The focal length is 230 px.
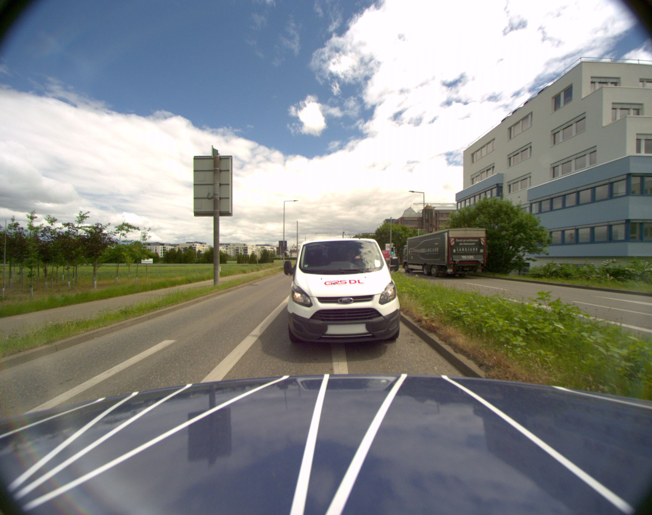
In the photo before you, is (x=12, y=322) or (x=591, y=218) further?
(x=591, y=218)

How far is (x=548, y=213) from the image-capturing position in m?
24.7

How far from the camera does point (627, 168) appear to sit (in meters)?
18.2

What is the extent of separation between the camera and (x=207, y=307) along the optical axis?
8140 millimetres

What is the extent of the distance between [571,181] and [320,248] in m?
30.7

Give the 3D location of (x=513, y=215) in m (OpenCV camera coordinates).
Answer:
(12.75, -3.02, 15.66)

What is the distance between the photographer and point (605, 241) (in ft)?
65.0

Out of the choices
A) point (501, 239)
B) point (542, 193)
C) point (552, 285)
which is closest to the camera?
point (552, 285)

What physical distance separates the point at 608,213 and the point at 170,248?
88392 mm

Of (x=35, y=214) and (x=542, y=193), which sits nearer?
(x=35, y=214)

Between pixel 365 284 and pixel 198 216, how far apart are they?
12.8 meters

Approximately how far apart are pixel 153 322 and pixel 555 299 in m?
13.4

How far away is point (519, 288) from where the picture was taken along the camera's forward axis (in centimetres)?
1151

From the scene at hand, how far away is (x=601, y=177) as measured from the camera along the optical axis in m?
19.9

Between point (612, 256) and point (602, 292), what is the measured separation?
644 inches

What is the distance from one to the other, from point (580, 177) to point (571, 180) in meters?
0.82

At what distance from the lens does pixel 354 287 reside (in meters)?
3.67

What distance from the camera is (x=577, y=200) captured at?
2195cm

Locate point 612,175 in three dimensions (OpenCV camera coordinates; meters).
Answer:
(23.88, -7.09, 19.14)

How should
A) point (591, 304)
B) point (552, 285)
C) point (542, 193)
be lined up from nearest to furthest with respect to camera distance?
1. point (591, 304)
2. point (552, 285)
3. point (542, 193)

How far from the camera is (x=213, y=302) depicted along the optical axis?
359 inches

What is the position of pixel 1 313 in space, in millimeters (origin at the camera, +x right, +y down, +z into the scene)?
(-12350, 2034, 8691)
